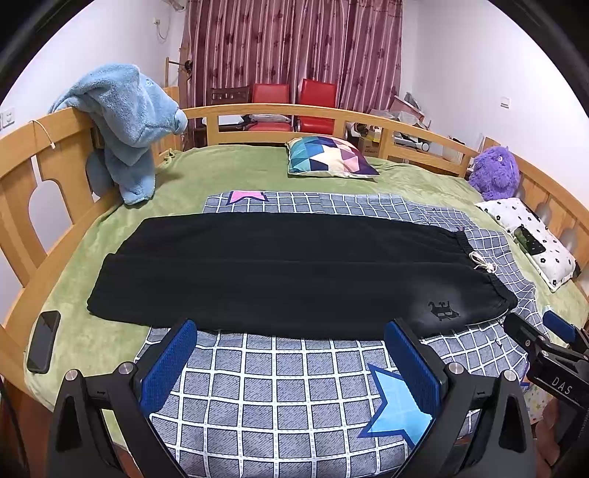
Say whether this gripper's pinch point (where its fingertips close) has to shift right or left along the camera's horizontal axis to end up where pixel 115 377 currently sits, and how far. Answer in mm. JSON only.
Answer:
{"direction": "left", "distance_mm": 66}

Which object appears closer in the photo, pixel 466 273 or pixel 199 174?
pixel 466 273

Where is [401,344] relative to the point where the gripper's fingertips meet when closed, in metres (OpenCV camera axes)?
(0.053, 0.008, -0.037)

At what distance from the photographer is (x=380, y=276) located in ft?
1.340

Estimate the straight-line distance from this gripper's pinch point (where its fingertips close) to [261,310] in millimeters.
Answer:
222

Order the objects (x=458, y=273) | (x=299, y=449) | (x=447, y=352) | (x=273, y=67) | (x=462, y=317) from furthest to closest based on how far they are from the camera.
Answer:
(x=273, y=67), (x=458, y=273), (x=462, y=317), (x=447, y=352), (x=299, y=449)

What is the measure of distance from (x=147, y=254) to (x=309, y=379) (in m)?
0.396

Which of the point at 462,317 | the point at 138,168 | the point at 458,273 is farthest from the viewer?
the point at 138,168

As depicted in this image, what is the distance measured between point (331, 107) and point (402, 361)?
2.333 m

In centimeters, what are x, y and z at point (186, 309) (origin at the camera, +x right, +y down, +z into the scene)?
(-16.7, 8.5, 33.0)

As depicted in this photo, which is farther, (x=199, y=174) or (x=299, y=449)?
(x=199, y=174)

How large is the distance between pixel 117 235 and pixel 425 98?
108.38 inches

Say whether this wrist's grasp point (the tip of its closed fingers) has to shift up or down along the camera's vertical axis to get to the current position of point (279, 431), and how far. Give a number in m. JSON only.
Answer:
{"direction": "down", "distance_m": 0.176}

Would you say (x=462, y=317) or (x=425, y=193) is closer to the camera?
(x=462, y=317)

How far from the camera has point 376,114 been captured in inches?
78.27

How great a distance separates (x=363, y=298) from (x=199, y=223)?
1.313ft

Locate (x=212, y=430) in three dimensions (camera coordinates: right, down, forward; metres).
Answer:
(-0.095, 0.211, 0.202)

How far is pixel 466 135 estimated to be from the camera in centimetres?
122.6

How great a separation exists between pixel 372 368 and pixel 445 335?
17.1cm

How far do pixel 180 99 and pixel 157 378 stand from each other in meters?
2.758

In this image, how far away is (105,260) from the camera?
0.362 m

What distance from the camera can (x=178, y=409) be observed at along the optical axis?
0.214 metres

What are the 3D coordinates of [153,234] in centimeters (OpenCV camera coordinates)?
(-32.5, -5.1, 46.8)

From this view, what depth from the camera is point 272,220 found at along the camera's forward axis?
535mm

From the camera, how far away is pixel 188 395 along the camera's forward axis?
23.3 cm

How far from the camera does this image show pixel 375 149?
64.68 inches

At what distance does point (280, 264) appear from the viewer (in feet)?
1.391
